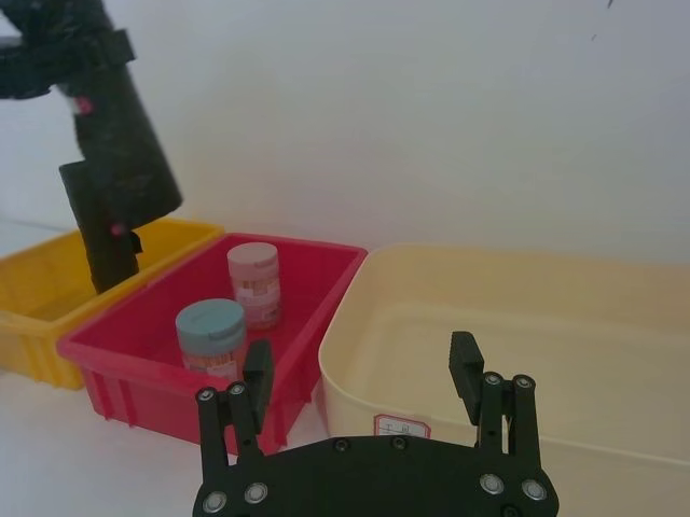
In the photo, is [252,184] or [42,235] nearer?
[252,184]

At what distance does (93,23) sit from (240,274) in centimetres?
22.6

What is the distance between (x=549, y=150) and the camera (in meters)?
0.419

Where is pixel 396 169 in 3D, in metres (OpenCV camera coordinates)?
(0.055, -0.100, 0.472)

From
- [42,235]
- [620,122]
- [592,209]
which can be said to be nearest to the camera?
[620,122]

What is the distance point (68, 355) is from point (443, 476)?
29.4 centimetres

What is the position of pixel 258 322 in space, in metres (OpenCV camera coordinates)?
(-0.089, 0.064, 0.428)

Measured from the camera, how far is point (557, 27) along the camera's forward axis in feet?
1.230

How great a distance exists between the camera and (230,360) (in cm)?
30.8

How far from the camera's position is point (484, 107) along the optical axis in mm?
420

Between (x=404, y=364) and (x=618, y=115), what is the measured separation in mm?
304

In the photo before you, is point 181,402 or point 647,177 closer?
point 181,402

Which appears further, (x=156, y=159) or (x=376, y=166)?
(x=376, y=166)

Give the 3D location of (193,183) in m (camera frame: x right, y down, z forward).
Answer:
(-0.202, -0.099, 0.557)

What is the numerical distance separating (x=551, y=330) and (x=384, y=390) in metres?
0.193

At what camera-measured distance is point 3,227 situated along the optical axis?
2.298 feet

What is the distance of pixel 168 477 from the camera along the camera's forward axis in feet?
0.922

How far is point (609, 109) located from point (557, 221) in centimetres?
11.5

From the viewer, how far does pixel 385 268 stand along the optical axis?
1.481 ft

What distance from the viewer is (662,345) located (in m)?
0.398

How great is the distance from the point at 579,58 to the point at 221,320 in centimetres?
38.4

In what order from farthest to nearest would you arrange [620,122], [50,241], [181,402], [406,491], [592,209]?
1. [50,241]
2. [592,209]
3. [620,122]
4. [181,402]
5. [406,491]

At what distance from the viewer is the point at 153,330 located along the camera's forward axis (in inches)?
15.32
